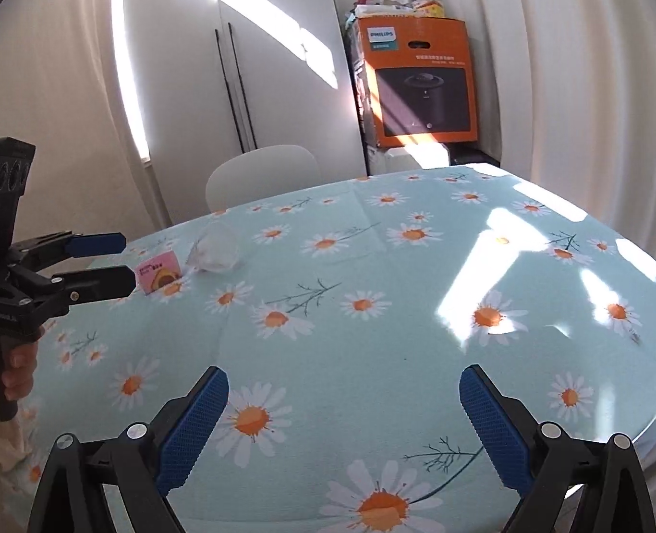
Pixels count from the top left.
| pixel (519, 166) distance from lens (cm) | 85.9 |
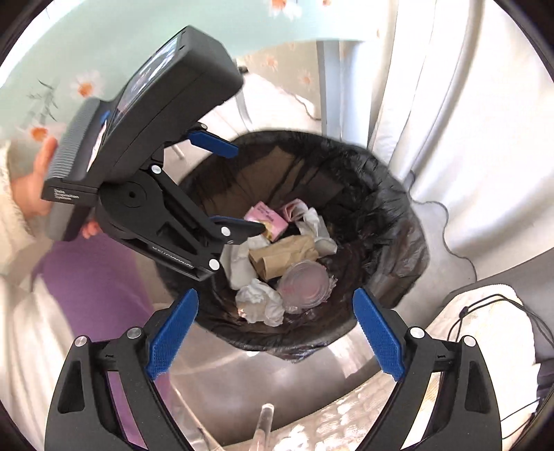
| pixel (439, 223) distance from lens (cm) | 62.6 |
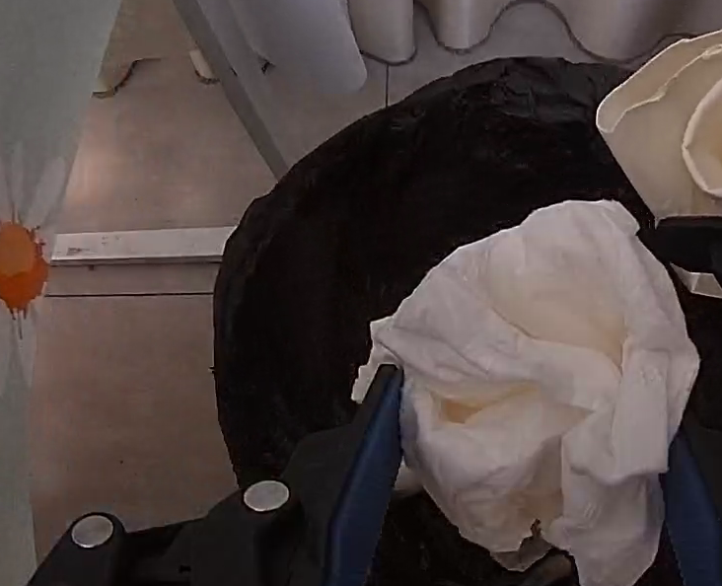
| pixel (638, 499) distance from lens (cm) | 8.6 |
